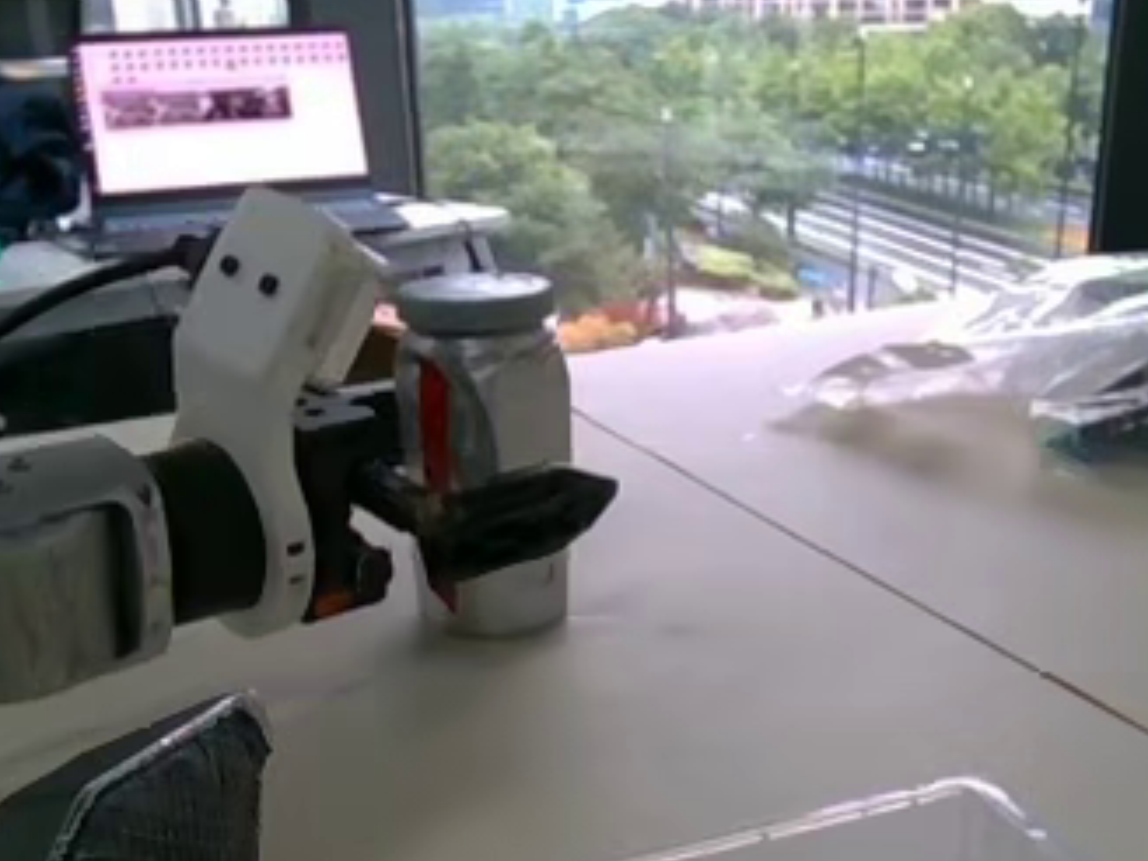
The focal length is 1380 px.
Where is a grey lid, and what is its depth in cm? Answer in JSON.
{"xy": [477, 302], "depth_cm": 43.1}
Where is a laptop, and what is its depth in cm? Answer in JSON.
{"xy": [190, 117], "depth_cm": 160.3}
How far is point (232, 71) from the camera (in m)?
1.604
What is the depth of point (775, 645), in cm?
44.4
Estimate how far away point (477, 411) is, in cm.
42.9
